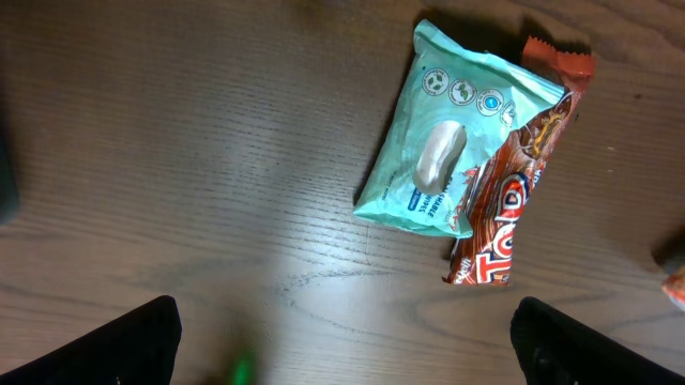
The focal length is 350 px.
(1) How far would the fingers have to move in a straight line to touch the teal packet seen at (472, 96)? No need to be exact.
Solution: 14 centimetres
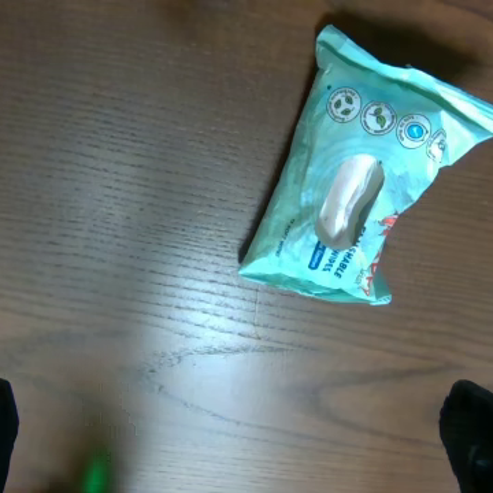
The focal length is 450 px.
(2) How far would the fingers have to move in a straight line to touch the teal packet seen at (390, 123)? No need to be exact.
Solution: 14 centimetres
